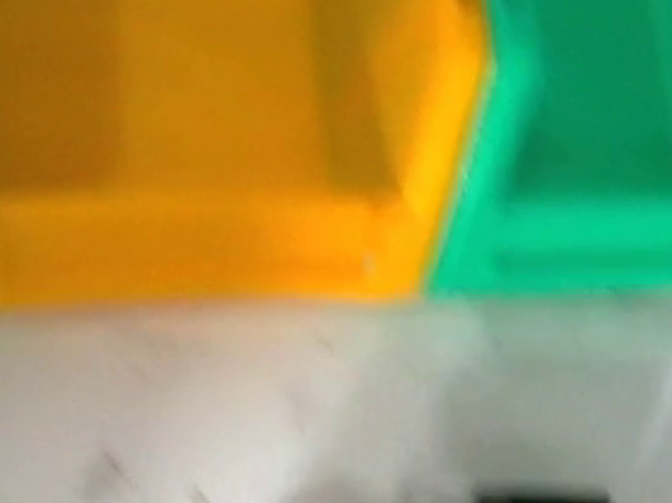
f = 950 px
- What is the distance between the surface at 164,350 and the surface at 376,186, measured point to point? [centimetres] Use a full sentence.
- The straight-line distance between the surface at 164,350 and the surface at 376,186 is 7.1 cm.
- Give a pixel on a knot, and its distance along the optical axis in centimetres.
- I'd need a view that shows the knot, and this one doesn't.
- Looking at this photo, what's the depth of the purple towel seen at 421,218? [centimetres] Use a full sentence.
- I don't see any purple towel in this image.
